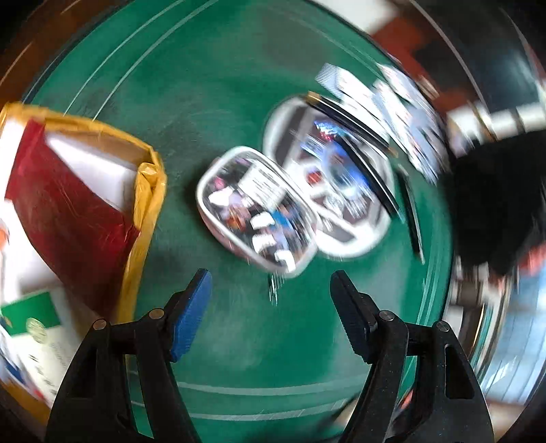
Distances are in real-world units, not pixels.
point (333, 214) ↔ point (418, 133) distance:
30.3cm.
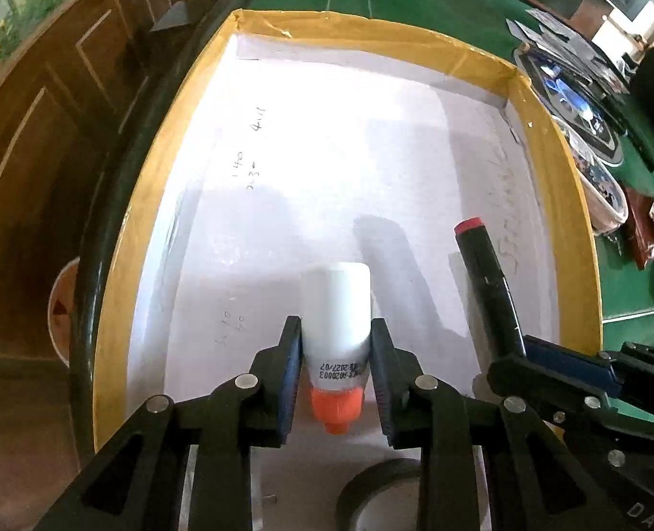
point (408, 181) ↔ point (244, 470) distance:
15.6cm.
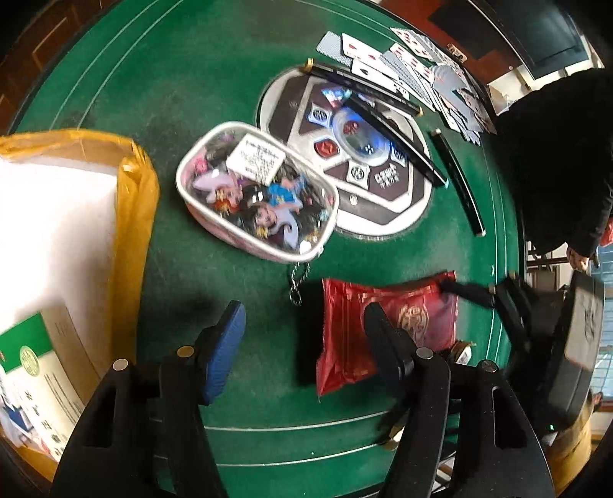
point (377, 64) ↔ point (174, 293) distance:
35.6cm.
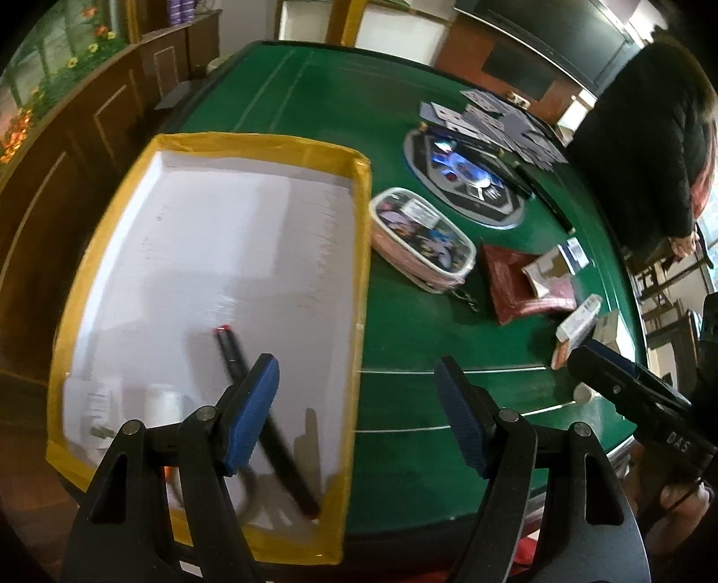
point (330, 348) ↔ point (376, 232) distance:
9.9cm.
